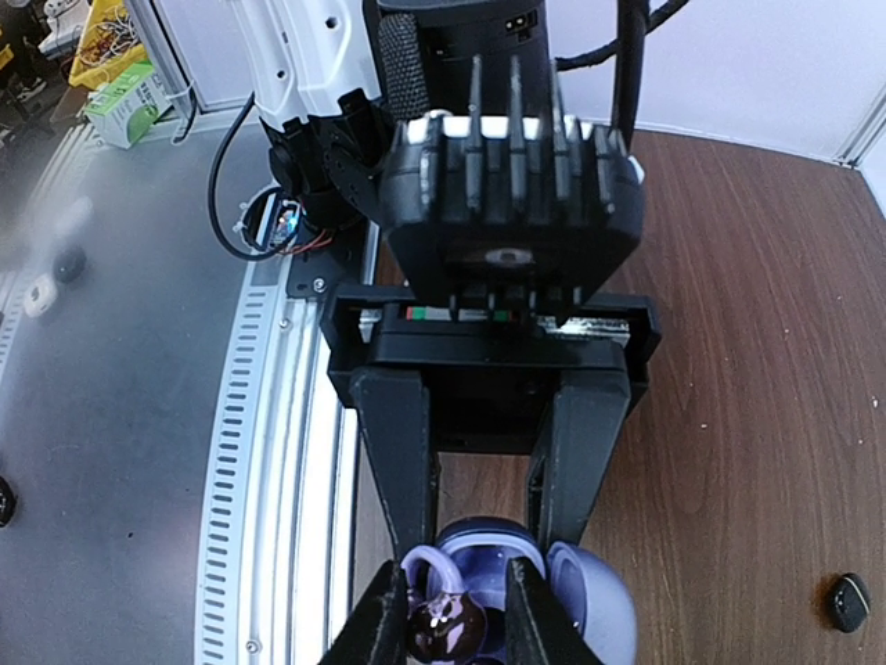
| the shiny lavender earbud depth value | 8.4 centimeters. |
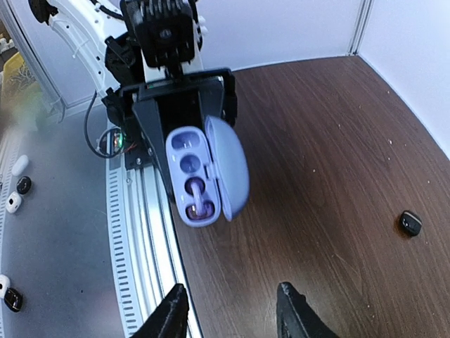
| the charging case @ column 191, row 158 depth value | 14.9 centimeters. |
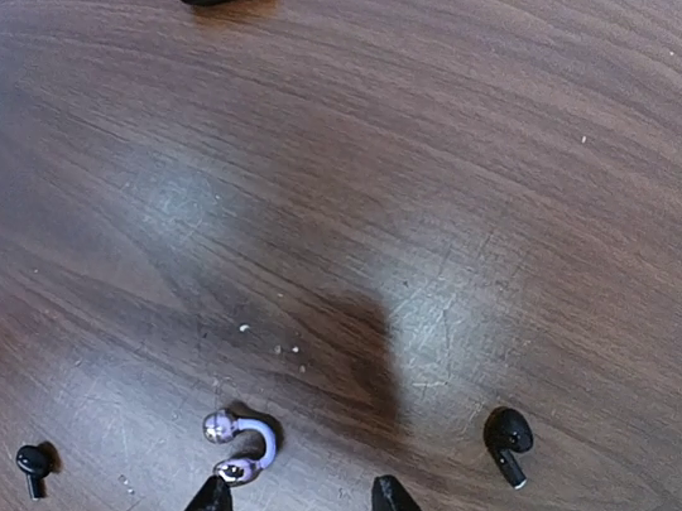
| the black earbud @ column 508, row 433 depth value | 12.8 centimeters. |
